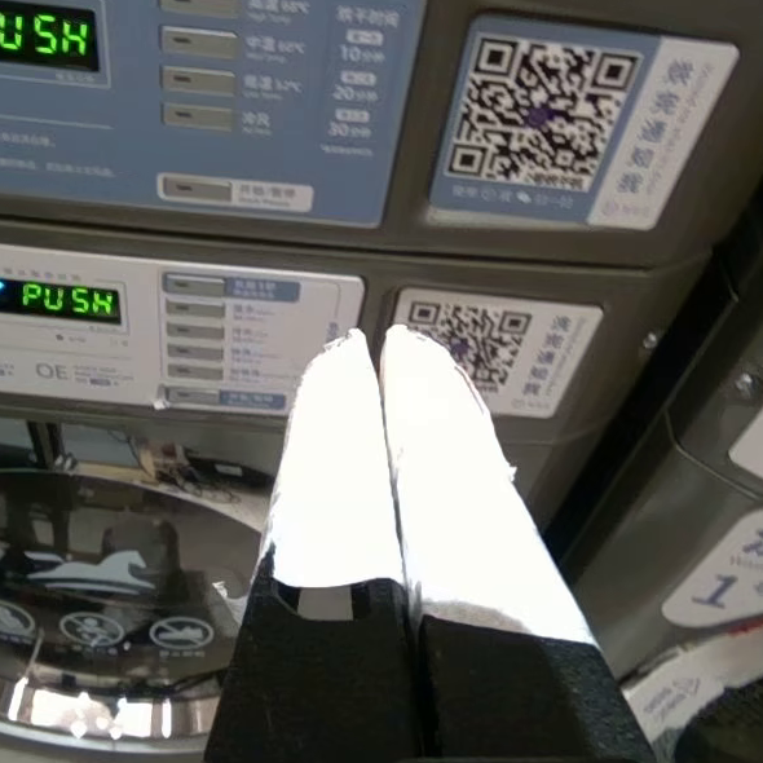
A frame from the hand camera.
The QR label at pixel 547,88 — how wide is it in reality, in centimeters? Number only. 6.3
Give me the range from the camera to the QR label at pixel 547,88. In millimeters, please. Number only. 320
